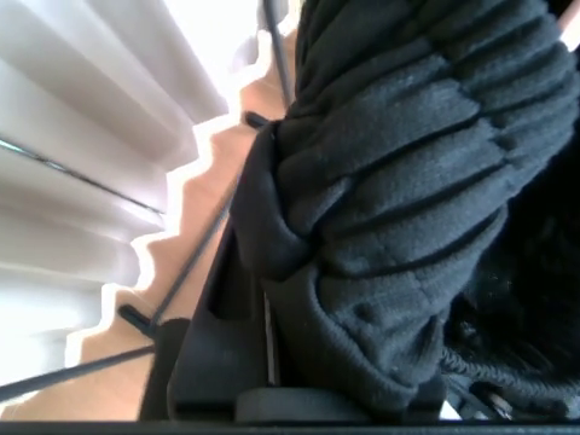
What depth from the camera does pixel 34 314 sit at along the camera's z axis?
3.038 ft

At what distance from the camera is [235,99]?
1215 millimetres

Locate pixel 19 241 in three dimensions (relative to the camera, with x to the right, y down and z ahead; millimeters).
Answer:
(-552, 48, 752)

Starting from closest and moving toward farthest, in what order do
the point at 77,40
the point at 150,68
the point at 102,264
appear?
1. the point at 77,40
2. the point at 150,68
3. the point at 102,264

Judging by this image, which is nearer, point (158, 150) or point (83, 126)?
point (83, 126)

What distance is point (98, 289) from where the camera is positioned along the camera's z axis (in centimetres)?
115.7

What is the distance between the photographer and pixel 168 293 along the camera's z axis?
1.21m

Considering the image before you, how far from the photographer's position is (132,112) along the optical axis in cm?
83.1

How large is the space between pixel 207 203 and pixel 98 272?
0.39 metres

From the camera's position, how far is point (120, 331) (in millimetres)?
1202

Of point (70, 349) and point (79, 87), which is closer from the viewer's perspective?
point (79, 87)

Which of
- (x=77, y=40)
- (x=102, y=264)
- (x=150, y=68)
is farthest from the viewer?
(x=102, y=264)

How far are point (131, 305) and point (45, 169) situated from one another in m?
0.64

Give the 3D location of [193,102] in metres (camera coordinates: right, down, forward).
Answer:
(-0.258, -0.308, 1.031)

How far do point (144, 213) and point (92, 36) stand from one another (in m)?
0.52

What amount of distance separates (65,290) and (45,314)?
0.08 m

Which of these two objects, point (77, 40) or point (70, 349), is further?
point (70, 349)

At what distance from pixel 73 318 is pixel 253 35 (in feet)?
3.18

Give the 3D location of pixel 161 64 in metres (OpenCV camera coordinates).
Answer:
(-0.280, -0.332, 0.831)

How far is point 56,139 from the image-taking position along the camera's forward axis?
26.87 inches

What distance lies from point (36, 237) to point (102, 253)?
0.25 meters

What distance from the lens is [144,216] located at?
3.499 feet

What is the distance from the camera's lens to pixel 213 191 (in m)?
1.25
